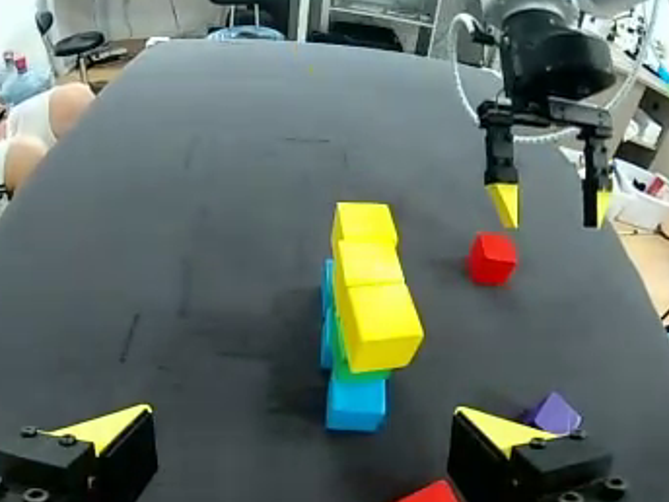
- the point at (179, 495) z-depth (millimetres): 187
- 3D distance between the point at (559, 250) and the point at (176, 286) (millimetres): 365
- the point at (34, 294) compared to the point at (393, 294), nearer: point at (393, 294)
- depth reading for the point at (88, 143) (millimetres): 405
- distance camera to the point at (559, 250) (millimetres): 381
